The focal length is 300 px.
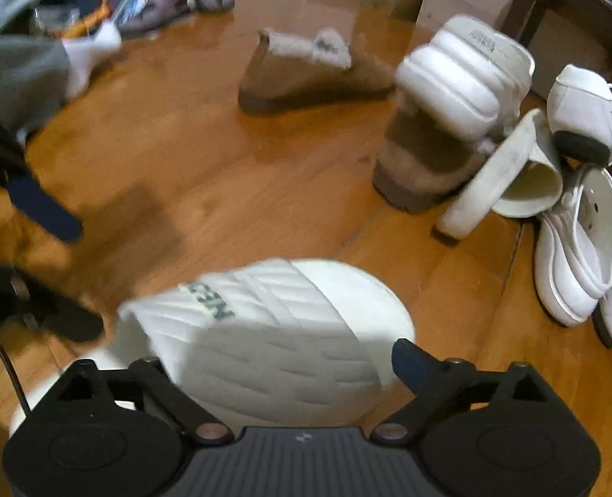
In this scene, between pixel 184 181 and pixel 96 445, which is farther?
pixel 184 181

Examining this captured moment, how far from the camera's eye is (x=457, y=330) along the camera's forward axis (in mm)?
210

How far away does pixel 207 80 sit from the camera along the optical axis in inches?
14.98

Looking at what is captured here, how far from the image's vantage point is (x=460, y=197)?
22.1 centimetres

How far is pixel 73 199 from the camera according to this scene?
0.764 ft

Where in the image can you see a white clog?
[576, 253]

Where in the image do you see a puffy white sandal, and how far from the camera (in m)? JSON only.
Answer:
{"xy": [465, 77], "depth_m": 0.175}

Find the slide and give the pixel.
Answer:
(284, 323)

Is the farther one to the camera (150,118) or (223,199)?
(150,118)

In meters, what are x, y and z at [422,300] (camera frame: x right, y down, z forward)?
(0.090, 0.039, 0.222)

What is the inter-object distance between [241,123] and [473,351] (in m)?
0.32

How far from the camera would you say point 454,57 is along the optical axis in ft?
0.57

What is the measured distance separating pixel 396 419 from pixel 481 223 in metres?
0.29

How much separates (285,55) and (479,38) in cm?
19.7

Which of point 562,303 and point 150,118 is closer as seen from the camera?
point 562,303

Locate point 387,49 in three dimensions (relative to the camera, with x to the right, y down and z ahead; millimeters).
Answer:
(190, -474, 597)

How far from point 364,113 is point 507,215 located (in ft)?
0.71

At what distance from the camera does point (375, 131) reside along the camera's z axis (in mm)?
347

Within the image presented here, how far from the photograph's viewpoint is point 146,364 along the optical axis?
0.08 m

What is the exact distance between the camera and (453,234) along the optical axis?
0.25 metres
